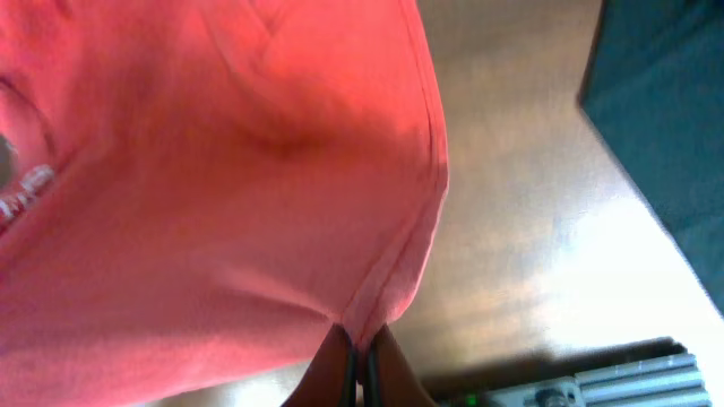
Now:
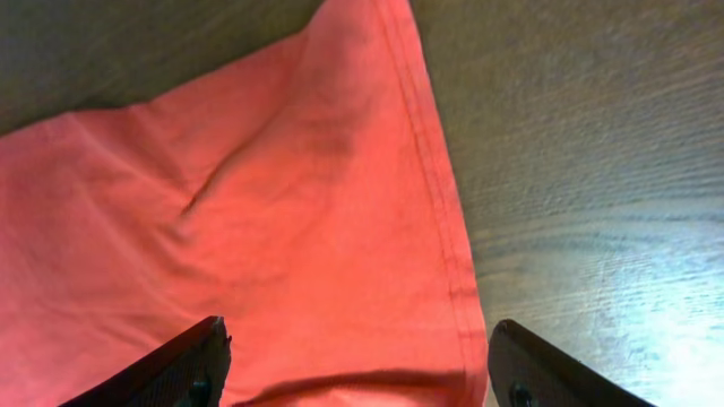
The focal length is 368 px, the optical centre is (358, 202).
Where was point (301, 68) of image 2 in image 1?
out of view
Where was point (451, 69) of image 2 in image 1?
out of view
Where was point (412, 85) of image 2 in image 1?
out of view
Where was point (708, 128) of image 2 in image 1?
out of view
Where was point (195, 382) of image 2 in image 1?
on the gripper
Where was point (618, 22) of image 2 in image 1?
out of view
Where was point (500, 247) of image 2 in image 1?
[435, 56]
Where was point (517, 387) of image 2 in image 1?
on the gripper
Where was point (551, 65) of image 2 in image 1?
out of view
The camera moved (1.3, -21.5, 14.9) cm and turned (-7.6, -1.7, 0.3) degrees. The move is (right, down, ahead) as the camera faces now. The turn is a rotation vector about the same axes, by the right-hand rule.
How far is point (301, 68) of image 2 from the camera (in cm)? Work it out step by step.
In image 1: out of view, so can't triangulate
Depth ≈ 19.4 cm
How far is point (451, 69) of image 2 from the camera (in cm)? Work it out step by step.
In image 1: out of view, so can't triangulate
Depth ≈ 17.5 cm
